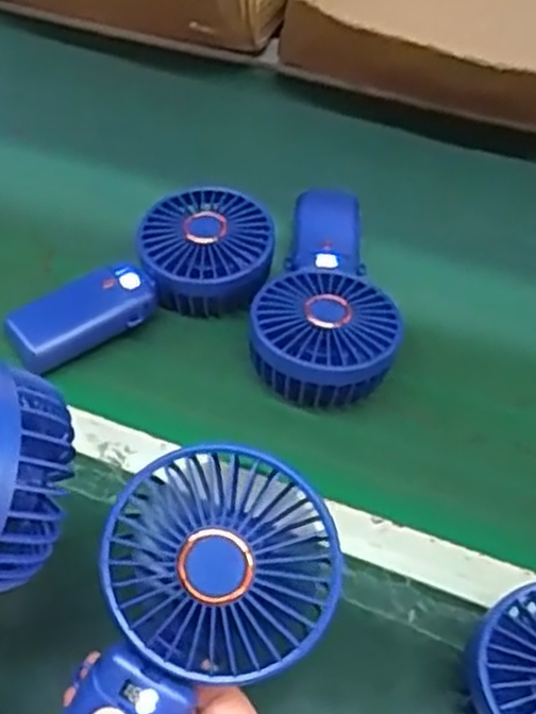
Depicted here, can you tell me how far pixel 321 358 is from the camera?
19.00 inches

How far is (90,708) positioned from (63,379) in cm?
24.5

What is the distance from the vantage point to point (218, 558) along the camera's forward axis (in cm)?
29.1

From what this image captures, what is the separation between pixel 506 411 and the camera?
20.31 inches

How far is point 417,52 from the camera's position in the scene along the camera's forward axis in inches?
26.58

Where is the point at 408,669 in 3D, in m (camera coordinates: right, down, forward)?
(0.065, 0.149, 0.388)

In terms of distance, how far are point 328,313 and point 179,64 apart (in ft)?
1.225

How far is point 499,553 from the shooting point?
44.6 centimetres

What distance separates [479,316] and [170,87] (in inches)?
14.46

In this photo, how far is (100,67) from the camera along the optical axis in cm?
77.1

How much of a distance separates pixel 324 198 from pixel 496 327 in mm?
144

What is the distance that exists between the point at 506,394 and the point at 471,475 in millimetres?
67

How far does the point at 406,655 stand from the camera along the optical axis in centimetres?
39.2

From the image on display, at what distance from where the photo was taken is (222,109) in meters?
0.749

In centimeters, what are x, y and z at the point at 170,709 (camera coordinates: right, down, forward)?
(-3.7, 13.5, 30.0)

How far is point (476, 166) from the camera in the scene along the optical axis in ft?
2.209

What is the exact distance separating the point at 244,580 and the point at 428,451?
22.6 cm

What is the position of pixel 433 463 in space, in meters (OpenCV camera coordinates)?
(0.093, 0.063, 0.486)
